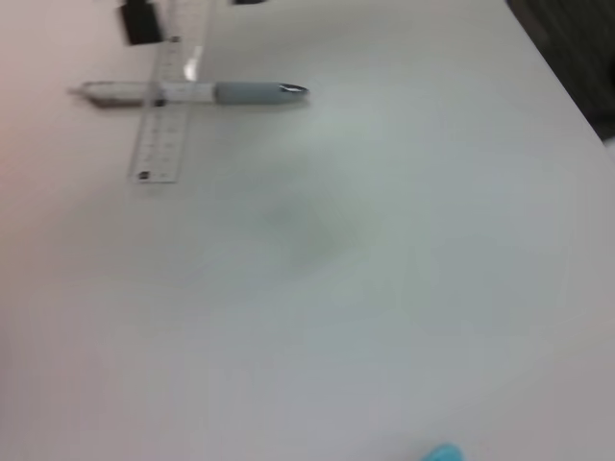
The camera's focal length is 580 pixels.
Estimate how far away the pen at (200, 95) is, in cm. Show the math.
Actual size: about 14.7 cm
Opposite edges: (76, 95), (307, 95)
Size in the image = 307 - 76 = 231 px
Depth = focal length * actual size / size in the image = 580 * 14.7 / 231 = 36.9 cm
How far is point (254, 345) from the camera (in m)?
0.305
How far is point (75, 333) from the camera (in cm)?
32.0
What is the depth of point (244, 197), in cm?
33.4
